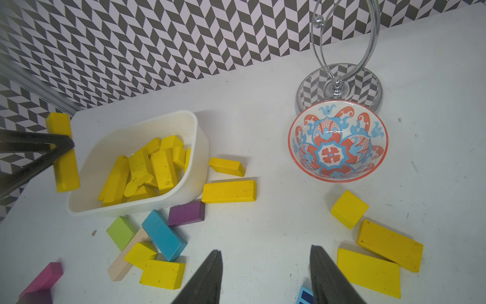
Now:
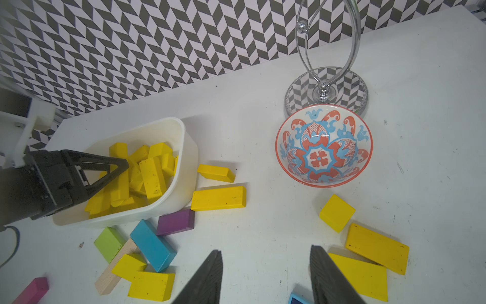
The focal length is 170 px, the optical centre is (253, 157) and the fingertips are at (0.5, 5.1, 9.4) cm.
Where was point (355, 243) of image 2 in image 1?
[368, 239]
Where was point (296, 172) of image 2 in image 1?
[308, 167]
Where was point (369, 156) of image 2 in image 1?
[385, 153]
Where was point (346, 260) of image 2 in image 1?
[357, 256]
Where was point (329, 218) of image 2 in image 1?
[341, 214]
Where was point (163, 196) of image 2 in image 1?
[175, 188]
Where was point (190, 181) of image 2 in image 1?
[201, 174]
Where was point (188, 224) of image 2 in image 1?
[199, 216]
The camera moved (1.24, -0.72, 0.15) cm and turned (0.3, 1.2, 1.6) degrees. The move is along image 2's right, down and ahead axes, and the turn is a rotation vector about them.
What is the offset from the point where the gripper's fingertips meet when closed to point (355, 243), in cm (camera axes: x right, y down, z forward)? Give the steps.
Match in image 1: (368, 239)
Lens distortion: small
With the camera's turn undone = (368, 239) rotated by (-0.3, -1.2, -1.6) degrees = (365, 236)
Disparity in x = 365 - 355 = 10 px
Pixels from centre = 365 - 253 = 112 px
Depth = (focal length * move right - pixels from centre * move ahead) / disparity = (170 * 1.24 - 112 * 0.15) / 10 = (210.8 - 16.8) / 10 = 194 / 10 = 19.4 cm
Right of the camera ≈ 11.6 cm
Down from the camera ≈ 9.1 cm
Offset = (right, down, depth) - fingertips = (11.6, 9.1, 19.4) - (0.5, 5.1, 9.4) = (11.1, 4.0, 10.0) cm
Between the fingers? no
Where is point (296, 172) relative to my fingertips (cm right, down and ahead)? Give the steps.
Match in image 1: (308, 167)
Lens distortion: small
With the camera's turn undone = (308, 167) rotated by (-0.3, -1.2, -1.6) degrees = (304, 166)
Disparity in x = 304 - 296 = 8 px, too small to triangulate
Depth by eye ≈ 24.3 cm
Right of the camera ≈ 6.2 cm
Down from the camera ≈ 1.9 cm
Offset = (right, down, depth) - fingertips = (6.2, 1.9, 24.3) - (0.5, 5.1, 9.4) = (5.7, -3.2, 14.9) cm
Between the fingers? no
